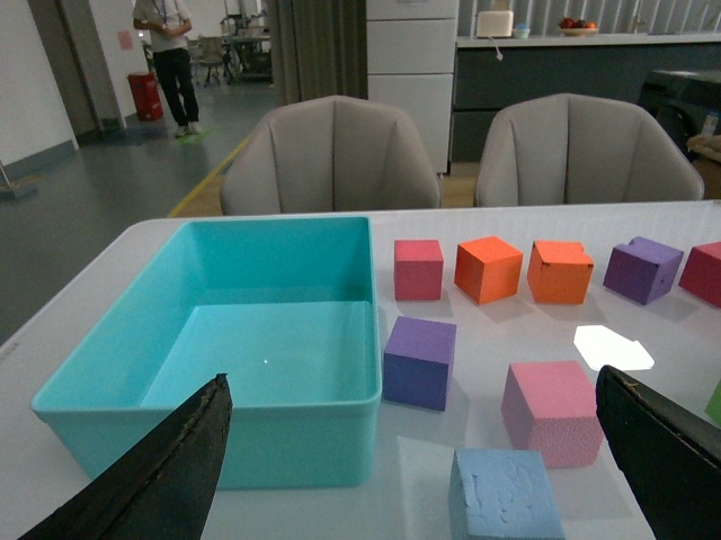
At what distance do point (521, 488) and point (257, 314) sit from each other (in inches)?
14.80

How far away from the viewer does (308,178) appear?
1037 millimetres

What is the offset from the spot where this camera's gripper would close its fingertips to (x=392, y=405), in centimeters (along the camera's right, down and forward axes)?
(2.2, 10.2, 32.5)

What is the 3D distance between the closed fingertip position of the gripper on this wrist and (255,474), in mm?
282

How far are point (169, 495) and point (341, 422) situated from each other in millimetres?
238

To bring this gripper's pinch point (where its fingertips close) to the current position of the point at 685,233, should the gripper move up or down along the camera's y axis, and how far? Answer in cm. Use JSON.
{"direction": "up", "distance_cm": 9.3}

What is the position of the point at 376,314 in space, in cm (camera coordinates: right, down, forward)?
(1.4, 3.2, 37.3)

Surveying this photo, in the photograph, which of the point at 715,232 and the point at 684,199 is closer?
the point at 715,232

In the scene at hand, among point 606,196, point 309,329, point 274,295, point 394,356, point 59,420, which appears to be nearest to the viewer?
point 59,420

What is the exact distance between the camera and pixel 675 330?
516mm

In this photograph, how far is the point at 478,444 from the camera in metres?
0.386

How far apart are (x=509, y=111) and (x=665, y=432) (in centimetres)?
111.2

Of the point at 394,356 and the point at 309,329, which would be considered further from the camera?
the point at 309,329

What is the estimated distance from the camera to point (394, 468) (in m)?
0.367

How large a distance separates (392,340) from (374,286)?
52 millimetres

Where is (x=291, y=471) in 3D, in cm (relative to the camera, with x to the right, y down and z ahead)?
(-5.2, 14.7, 33.6)

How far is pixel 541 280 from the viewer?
549 millimetres

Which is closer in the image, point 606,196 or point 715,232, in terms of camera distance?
point 715,232

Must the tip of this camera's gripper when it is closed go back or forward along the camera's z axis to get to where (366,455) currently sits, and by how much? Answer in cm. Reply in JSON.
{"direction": "forward", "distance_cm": 22.9}

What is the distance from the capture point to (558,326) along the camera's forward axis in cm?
52.7

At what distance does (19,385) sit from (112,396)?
0.160 m

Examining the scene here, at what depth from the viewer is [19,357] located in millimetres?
505

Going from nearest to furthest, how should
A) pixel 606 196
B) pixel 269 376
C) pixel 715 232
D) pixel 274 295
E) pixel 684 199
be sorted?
pixel 269 376 → pixel 274 295 → pixel 715 232 → pixel 684 199 → pixel 606 196

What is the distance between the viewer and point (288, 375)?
0.467 m

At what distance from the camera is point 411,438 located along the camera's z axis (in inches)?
15.47

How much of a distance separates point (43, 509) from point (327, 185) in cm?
82.9

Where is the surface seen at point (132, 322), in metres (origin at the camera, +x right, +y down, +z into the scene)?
(-0.218, 0.044, 0.428)
